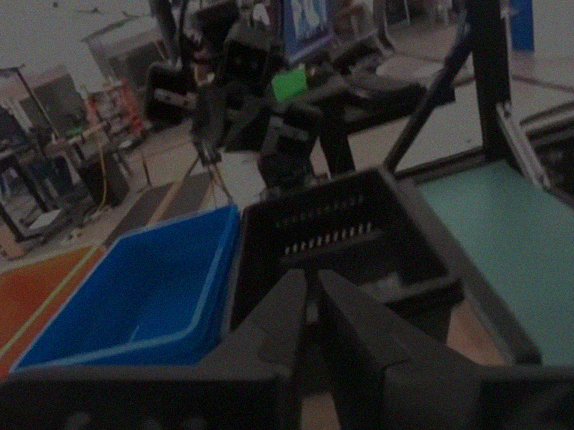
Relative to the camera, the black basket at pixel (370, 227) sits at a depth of 33.2 centimetres.
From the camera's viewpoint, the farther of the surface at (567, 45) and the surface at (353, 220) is the surface at (567, 45).
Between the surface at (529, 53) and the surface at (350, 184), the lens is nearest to the surface at (350, 184).
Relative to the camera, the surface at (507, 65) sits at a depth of 61.8 centimetres.
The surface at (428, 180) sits 70.1 centimetres from the camera.
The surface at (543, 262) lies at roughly 45.0 centimetres from the camera.
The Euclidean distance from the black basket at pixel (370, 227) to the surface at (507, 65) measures 46.9 centimetres.
